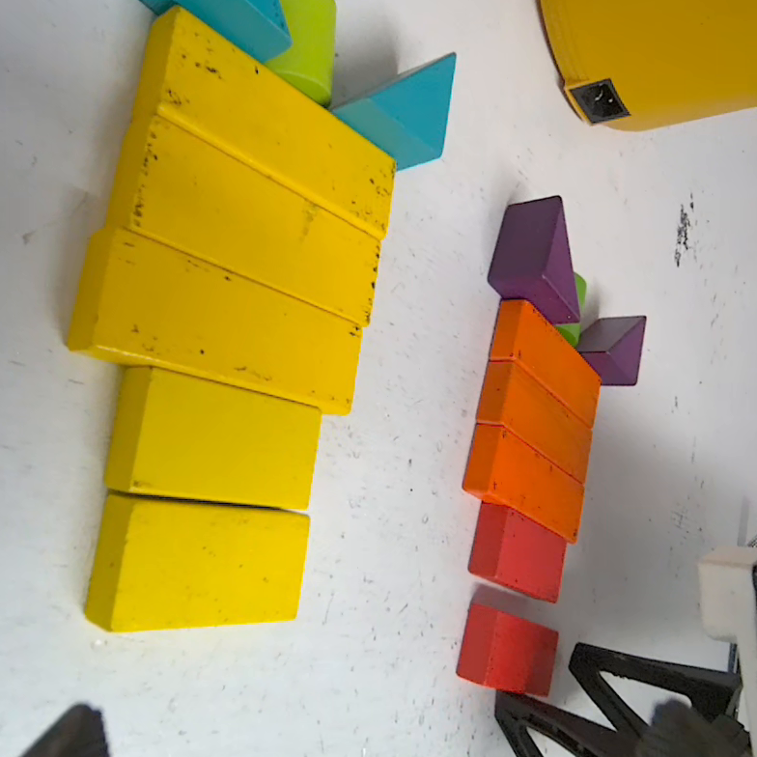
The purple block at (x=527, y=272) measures 3.6 cm across.
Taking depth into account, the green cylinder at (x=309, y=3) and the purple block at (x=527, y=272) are 14.2 cm apart.
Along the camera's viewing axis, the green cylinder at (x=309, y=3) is 20.4 cm out.
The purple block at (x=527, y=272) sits 29.2 cm from the camera.
